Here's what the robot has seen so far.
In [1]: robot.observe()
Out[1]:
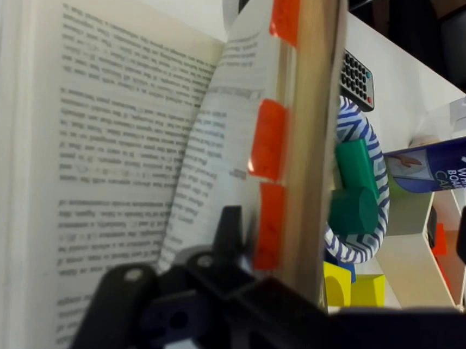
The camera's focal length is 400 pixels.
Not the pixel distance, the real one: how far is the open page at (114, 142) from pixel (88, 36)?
About 0.058 metres.
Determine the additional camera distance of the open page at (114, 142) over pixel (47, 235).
That's about 0.031 metres.
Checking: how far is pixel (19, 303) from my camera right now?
0.181 metres, roughly.
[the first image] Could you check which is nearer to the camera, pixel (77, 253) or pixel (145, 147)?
Pixel (77, 253) is closer to the camera.
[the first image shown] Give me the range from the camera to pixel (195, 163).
0.231 metres from the camera.
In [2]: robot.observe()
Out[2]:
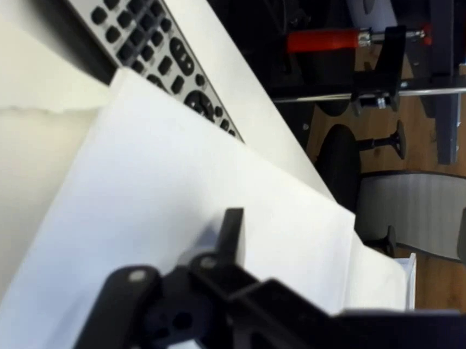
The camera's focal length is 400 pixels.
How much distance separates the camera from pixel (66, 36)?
About 0.174 metres from the camera.
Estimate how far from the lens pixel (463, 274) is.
Depth: 1.627 metres.
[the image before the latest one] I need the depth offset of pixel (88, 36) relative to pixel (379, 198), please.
Looks like -0.163 metres.
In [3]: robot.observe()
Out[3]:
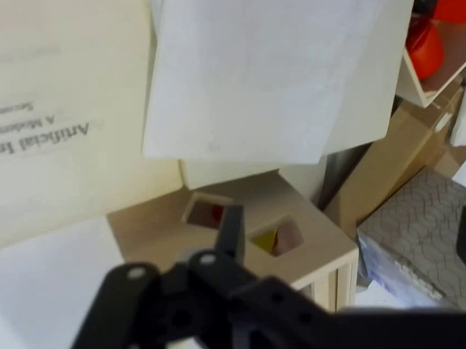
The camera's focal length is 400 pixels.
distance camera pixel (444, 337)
Roughly 0.083 metres.
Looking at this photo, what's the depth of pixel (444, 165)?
The camera is 0.434 metres from pixel (444, 165).
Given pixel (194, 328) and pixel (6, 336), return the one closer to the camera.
Pixel (194, 328), by the look of it.
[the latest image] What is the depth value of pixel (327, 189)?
Roughly 0.455 metres.
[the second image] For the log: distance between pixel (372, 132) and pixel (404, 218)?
It comes to 0.679 metres.
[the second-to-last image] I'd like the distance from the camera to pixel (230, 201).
That's 0.174 metres.
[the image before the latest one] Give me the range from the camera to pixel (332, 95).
Its depth is about 0.370 metres.
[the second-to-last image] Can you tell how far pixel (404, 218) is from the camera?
I'd estimate 1.589 metres.
